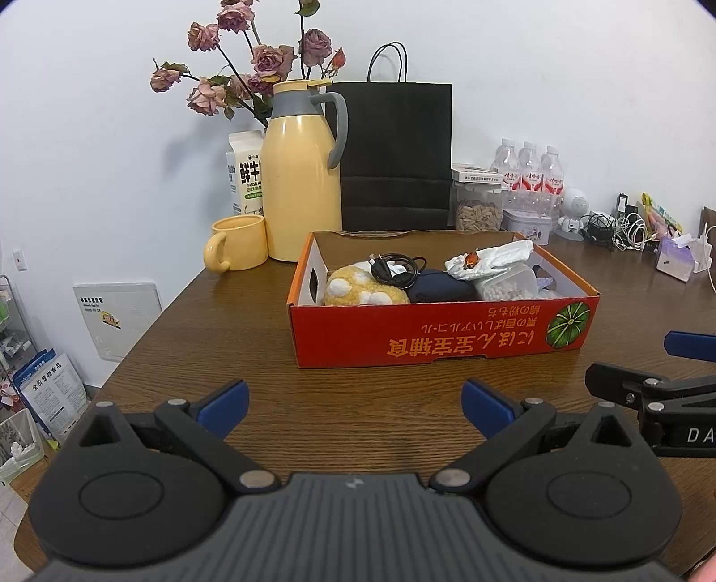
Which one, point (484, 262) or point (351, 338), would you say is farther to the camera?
point (484, 262)

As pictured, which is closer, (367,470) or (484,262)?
(367,470)

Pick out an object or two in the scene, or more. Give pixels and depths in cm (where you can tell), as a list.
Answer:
- black cable [395, 269]
- yellow plush toy [364, 287]: 36.4 cm
- red cardboard box [442, 329]: 30.0 cm
- yellow jug [302, 175]: 50.6 cm
- black paper bag [395, 157]: 62.4 cm
- crumpled white wrapper [492, 258]: 33.7 cm

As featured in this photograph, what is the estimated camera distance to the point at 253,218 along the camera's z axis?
58.6 centimetres

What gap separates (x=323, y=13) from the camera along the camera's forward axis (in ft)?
1.824

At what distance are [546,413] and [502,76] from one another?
823 mm

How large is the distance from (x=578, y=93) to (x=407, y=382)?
2.815 feet

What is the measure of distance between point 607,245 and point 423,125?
22.34 inches

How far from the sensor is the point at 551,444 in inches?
3.10

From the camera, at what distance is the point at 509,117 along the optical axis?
657mm

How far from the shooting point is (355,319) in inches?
11.46

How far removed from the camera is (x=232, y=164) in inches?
22.72

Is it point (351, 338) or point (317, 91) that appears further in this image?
point (317, 91)

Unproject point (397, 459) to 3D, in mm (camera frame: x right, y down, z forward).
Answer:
(31, 119, 228)

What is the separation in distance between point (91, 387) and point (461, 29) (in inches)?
73.38

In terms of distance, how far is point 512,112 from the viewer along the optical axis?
0.649m

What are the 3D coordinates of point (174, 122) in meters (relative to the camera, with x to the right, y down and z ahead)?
(-0.465, -0.453, 0.680)

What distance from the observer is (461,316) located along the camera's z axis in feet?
0.962
